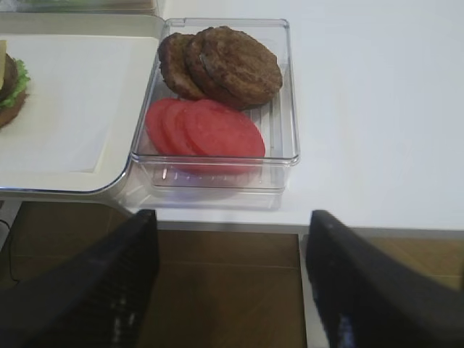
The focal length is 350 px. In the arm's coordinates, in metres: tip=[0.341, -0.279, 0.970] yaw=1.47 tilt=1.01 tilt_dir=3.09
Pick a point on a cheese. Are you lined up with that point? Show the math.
Cheese: at (2, 41)
Where the gripper would land if lowered vertically: (246, 329)
Error right in the image ≈ -0.243 m
Error up in the image ≈ 0.261 m
Image right, in the arm's axes = (cos(yaw), sin(yaw)) = (cos(1.47), sin(1.47)) = (0.101, 0.995)
Image up, in the arm's axes = (-sin(yaw), cos(yaw)) = (-0.995, 0.101)
Move = error right * image right + error up * image up = -0.243 * (0.101, 0.995) + 0.261 * (-0.995, 0.101) = (-0.284, -0.215) m
Goal = tip + move = (0.341, -0.279) + (-0.284, -0.215) = (0.057, -0.494) m
Distance to move = sqrt((-0.284)^2 + (-0.215)^2) = 0.356 m
Lined up (within 0.02 m)? 0.356 >= 0.02, so no
